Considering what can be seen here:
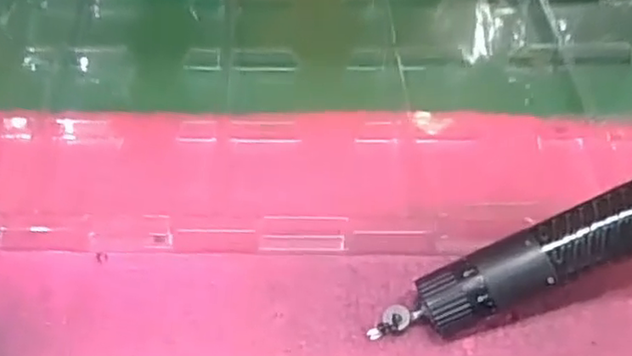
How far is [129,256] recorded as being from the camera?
0.361 metres

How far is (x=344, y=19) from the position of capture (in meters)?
0.492

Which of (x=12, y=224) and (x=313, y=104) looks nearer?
(x=12, y=224)

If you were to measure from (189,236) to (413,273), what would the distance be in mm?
129

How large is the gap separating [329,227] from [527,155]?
140mm

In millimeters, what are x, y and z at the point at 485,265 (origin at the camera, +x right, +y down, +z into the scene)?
(83, 44, 338)

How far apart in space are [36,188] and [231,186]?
0.120 metres

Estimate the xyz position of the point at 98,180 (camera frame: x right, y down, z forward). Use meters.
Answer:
(-0.136, 0.002, 0.390)

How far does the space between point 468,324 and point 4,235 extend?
0.260 metres

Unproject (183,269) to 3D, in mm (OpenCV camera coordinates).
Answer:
(-75, 52, 357)

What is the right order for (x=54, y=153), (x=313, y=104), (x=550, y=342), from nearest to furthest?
(x=550, y=342), (x=54, y=153), (x=313, y=104)

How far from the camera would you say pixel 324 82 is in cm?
46.1

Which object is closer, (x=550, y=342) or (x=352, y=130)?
(x=550, y=342)

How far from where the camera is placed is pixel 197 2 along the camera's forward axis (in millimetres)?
497

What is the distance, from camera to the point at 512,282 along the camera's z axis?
0.334m

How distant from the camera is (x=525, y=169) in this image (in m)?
0.424

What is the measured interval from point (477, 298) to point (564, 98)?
0.192 metres

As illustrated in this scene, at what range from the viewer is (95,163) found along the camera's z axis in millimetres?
397

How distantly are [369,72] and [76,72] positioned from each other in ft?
0.681

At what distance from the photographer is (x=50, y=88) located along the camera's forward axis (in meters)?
0.432

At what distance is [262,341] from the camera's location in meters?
0.337

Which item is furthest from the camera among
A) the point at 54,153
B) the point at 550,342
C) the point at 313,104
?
the point at 313,104
